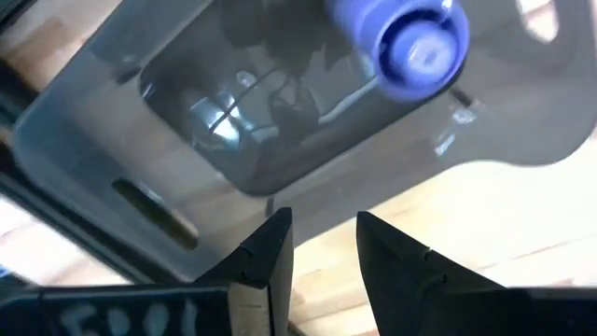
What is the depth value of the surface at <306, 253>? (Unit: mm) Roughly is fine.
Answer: 275 mm
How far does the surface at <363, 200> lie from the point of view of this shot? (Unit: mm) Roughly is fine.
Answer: 239 mm
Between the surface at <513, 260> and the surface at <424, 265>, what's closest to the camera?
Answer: The surface at <424, 265>
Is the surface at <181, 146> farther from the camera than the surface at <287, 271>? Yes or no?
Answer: Yes
